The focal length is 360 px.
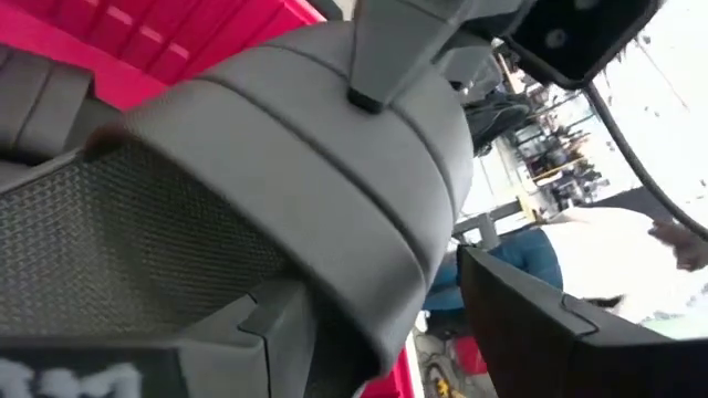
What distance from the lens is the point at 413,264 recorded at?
90 millimetres

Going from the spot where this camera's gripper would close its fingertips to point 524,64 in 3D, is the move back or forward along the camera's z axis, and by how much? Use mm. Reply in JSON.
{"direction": "forward", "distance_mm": 60}

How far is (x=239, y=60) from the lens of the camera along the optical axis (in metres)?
0.10

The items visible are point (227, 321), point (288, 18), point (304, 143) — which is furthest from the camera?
point (288, 18)

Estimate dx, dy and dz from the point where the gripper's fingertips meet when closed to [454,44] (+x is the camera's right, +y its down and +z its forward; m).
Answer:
(0.026, -0.077, 0.024)

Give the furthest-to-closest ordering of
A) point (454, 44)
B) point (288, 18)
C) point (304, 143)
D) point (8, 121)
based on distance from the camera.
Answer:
point (288, 18) > point (8, 121) > point (454, 44) > point (304, 143)

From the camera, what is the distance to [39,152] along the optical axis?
28.4 centimetres

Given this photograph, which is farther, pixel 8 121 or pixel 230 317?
pixel 8 121

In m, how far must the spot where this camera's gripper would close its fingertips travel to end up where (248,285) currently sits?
0.05

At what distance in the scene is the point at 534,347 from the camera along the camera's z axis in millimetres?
68

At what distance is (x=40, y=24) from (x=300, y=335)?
46.8 cm

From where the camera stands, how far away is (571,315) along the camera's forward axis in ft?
0.21

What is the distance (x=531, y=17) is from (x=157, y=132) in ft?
0.52

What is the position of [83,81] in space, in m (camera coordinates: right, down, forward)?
(-0.258, -0.115, 0.337)

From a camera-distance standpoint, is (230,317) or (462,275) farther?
(462,275)

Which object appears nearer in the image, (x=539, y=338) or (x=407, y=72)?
(x=539, y=338)

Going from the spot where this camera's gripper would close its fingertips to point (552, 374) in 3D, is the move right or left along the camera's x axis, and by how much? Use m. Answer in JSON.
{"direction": "right", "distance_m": 0.024}

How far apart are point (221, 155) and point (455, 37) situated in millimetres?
100

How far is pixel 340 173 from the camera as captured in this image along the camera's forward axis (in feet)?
0.28

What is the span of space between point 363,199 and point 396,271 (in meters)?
0.02

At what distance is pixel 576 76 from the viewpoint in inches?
6.13

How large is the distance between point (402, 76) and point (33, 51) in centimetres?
43.1

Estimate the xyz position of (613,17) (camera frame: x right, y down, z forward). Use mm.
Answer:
(100, -72, 138)

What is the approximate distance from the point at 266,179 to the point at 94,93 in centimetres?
40.2

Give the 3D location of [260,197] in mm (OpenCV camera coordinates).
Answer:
(-21, -1, 78)

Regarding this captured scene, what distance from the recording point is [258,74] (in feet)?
0.30

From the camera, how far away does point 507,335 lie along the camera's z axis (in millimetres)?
77
